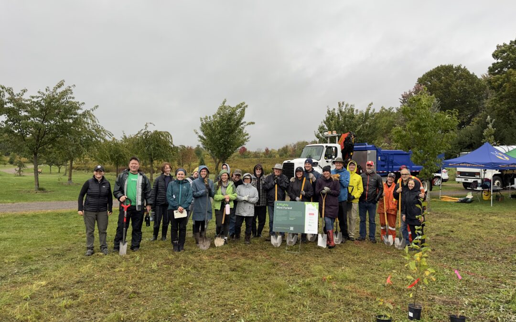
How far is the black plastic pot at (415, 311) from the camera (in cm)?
349.8
